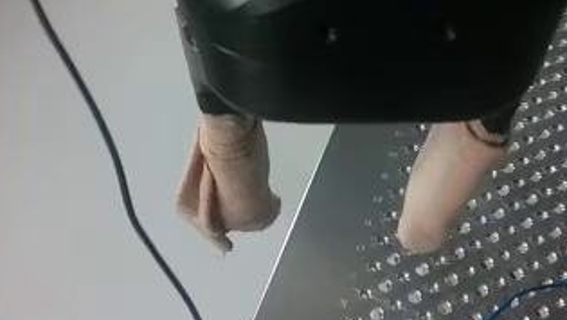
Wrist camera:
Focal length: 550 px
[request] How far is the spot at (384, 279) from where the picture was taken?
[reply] 0.362 m
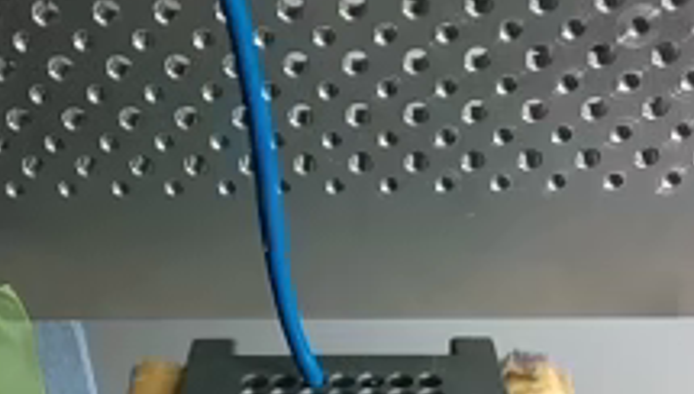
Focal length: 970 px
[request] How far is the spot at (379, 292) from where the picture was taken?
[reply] 0.386 m
